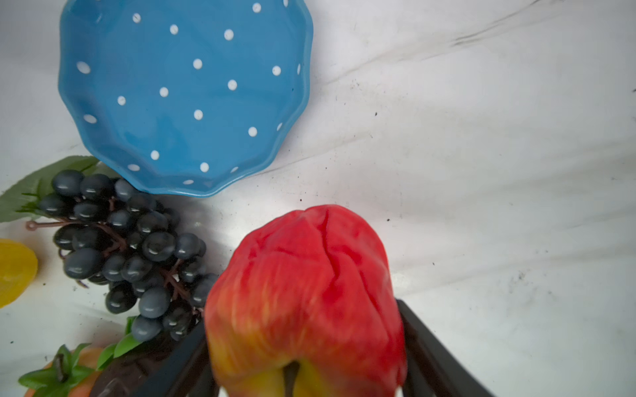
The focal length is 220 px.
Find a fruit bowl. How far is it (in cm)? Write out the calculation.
Location: (184, 77)
Edge pixels: (62, 98), (308, 98)
Size in pixels = 308 − 62 = 246 px
True size ≈ 18.8 cm
Distance from the camera = focal length × true size ÷ size in pixels = 220 × 18.8 ÷ 246 = 16.8 cm
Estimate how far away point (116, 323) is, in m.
0.200
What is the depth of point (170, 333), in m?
0.167
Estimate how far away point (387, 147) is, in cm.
18.1
